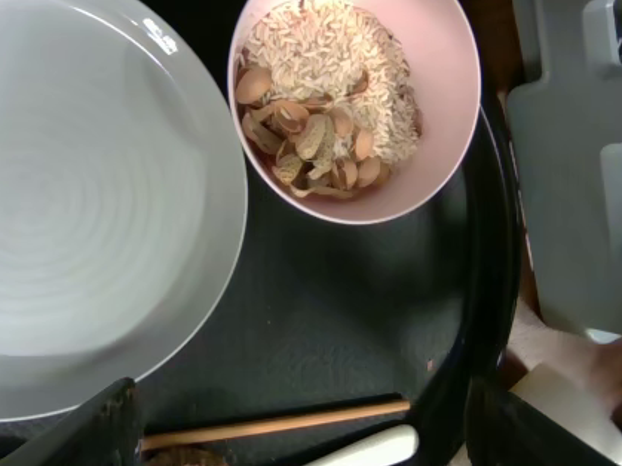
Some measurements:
<question>Which is farther away in this picture, the spot at pixel (3,172) or the chopstick near (275,425)?
a) the chopstick near (275,425)
b) the spot at pixel (3,172)</question>
<answer>a)</answer>
<question>Quick check: how far is the spot at pixel (395,144) from the chopstick near (275,425)?
a) 16.6 cm
b) 8.0 cm</question>
<answer>a)</answer>
<question>If you stretched a string from the spot at pixel (306,186) straight to the spot at pixel (51,417), how long would it be?
a) 33.4 cm
b) 16.6 cm</question>
<answer>b)</answer>
<question>Do you think the spot at pixel (374,63) or the spot at pixel (66,58) is closer to the camera?
a) the spot at pixel (66,58)
b) the spot at pixel (374,63)</question>
<answer>a)</answer>
<question>How far is the spot at pixel (395,144) from where the picture was taken?
a) 51.3 cm
b) 106.9 cm
c) 24.6 cm
d) 11.8 cm</question>
<answer>c)</answer>
<question>Find the distance between the spot at pixel (3,172) and the spot at pixel (23,275).
a) 7.0 cm
b) 3.0 cm
c) 2.0 cm
d) 4.6 cm</question>
<answer>d)</answer>
<question>The spot at pixel (66,58) and the spot at pixel (374,63): distance?
a) 14.4 cm
b) 6.8 cm</question>
<answer>a)</answer>
